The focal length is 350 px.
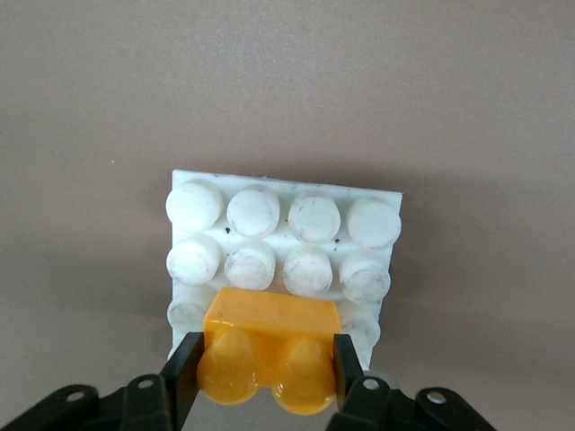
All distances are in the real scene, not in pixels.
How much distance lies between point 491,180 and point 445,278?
0.210 ft

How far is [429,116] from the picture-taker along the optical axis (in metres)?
0.187

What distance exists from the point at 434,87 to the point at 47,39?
203mm

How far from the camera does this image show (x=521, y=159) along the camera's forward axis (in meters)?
0.192

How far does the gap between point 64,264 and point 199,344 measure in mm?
122

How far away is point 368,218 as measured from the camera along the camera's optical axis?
0.605 feet

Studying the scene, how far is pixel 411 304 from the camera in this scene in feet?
0.723

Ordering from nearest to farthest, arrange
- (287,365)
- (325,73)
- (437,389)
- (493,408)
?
1. (437,389)
2. (287,365)
3. (325,73)
4. (493,408)

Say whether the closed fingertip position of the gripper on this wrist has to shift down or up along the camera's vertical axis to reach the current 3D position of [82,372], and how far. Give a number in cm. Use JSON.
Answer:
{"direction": "down", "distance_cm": 4.3}

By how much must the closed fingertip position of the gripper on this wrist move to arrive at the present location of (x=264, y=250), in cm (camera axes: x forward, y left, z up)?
(2.8, 0.4, 4.5)

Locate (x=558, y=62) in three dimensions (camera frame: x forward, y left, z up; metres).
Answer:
(0.178, -0.138, 0.081)

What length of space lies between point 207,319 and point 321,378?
0.054 meters

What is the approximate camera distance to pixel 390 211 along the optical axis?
0.600 ft

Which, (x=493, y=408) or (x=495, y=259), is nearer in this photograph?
(x=495, y=259)

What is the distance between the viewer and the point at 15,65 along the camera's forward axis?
183 millimetres

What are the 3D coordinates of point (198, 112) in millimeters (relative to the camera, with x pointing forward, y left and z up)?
(189, 50, 58)

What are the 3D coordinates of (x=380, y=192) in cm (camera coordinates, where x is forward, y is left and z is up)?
(19.5, -5.0, 1.5)

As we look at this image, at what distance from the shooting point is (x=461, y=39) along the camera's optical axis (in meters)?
0.176

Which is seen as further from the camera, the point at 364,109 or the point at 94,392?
the point at 364,109

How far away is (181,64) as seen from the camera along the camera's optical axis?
18.1 cm

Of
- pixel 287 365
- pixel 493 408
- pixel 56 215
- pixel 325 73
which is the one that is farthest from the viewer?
pixel 493 408

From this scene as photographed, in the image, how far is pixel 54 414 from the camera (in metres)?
0.097

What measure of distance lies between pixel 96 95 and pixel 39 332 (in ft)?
0.529

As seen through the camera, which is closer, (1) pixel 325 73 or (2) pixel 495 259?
(1) pixel 325 73

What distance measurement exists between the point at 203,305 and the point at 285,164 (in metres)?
0.093

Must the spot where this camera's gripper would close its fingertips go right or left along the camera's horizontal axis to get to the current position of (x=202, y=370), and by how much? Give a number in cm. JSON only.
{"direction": "left", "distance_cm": 2.4}

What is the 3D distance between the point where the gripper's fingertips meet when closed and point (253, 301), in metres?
0.024
